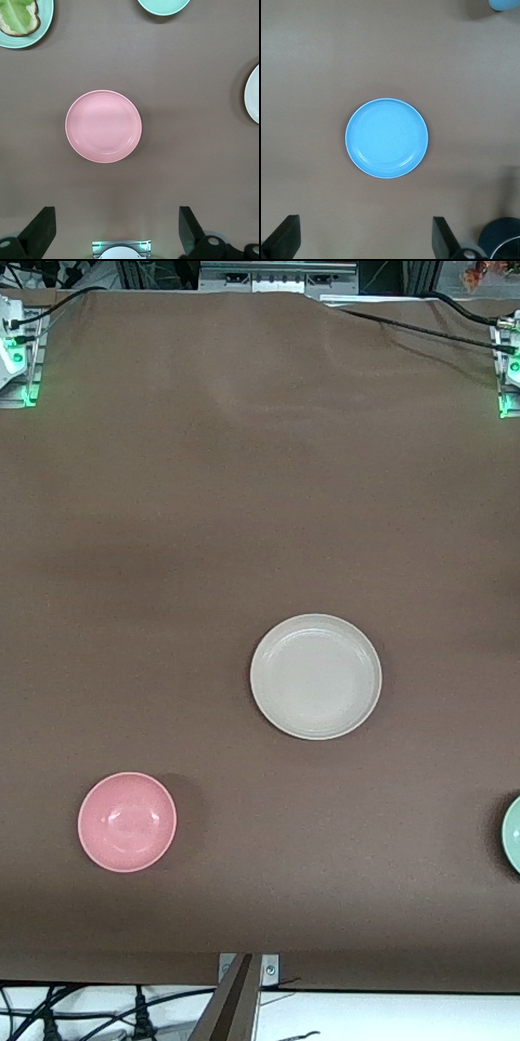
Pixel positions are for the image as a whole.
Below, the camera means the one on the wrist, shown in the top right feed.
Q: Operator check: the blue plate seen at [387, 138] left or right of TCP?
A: right
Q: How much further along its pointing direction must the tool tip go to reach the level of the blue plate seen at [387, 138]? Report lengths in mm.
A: about 404mm
